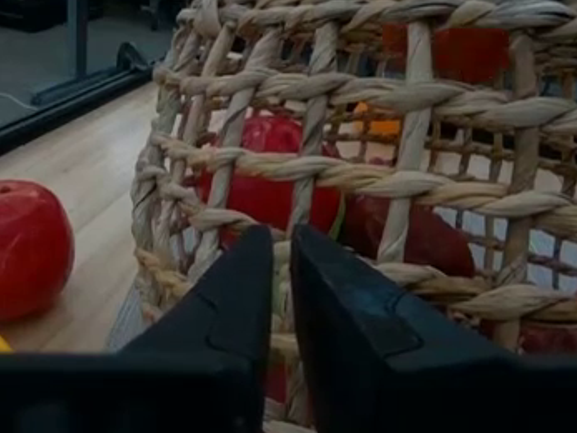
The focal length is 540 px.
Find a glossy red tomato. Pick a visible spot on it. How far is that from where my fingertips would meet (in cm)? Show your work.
Where the fingertips would meet: at (290, 254), depth: about 11.0 cm
Glossy red tomato: at (0, 247), depth: about 29.6 cm
Forward = object depth - fingertip depth = 29.6 - 11.0 = 18.6 cm
Right of the fingertips: about -14.3 cm
Down from the fingertips: about 2.9 cm
Total distance = sqrt(forward^2 + right^2 + down^2) = sqrt(18.6^2 + (-14.3)^2 + 2.9^2) = 23.6 cm
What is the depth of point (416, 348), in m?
0.06
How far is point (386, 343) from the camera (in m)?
0.06
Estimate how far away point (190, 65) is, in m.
0.15
